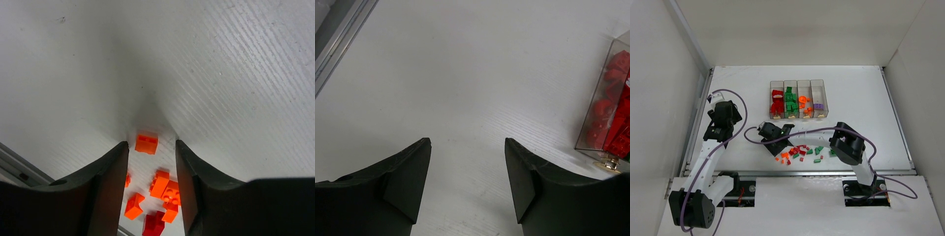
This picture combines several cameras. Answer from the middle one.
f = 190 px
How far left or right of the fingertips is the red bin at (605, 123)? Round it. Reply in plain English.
Seen from the wrist camera, the red bin at (605, 123) is offset from the fingertips by 20 cm to the right.
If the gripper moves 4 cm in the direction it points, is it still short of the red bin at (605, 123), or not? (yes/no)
yes
